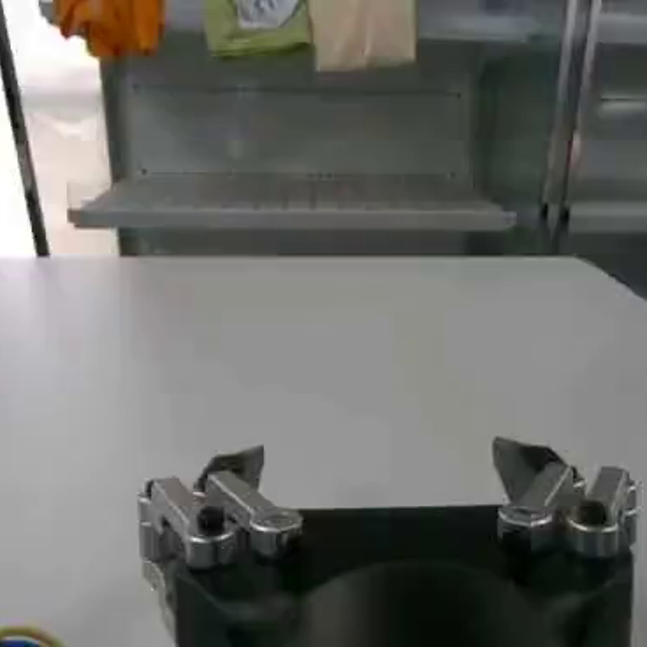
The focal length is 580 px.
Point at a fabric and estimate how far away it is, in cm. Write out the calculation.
Location: (364, 30)
Endpoints: (313, 35), (415, 35)
Apparent size = 415 − 313 = 102 px
Actual size ≈ 18.7 cm
Distance from the camera = focal length × actual size ÷ apparent size = 580 × 18.7 ÷ 102 = 106.3 cm
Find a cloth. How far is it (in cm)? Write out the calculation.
Location: (254, 27)
Endpoints: (206, 29), (310, 29)
Apparent size = 310 − 206 = 104 px
Actual size ≈ 18.5 cm
Distance from the camera = focal length × actual size ÷ apparent size = 580 × 18.5 ÷ 104 = 103.2 cm
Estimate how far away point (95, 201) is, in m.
1.224
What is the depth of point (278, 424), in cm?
34.8
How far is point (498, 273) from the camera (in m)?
0.634
